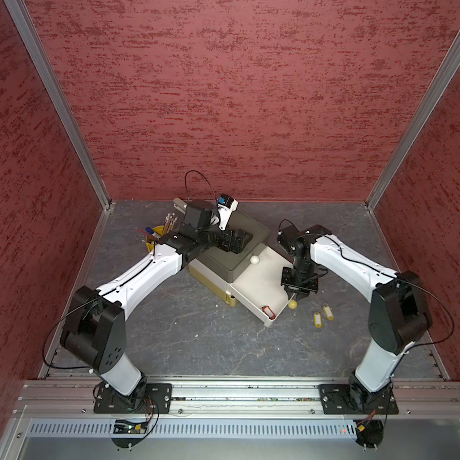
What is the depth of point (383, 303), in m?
0.468
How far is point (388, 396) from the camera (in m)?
0.760
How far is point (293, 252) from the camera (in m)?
0.677
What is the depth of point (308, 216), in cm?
119.4
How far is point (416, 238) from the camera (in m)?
0.982
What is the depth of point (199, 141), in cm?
103.3
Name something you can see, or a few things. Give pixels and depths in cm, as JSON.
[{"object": "aluminium front rail frame", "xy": [432, 401], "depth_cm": 77.5}]
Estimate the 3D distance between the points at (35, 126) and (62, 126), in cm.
14.3
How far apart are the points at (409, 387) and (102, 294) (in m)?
0.869
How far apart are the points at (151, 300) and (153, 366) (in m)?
0.210
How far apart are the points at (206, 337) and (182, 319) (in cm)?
10.0
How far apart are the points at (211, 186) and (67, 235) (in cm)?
58.2
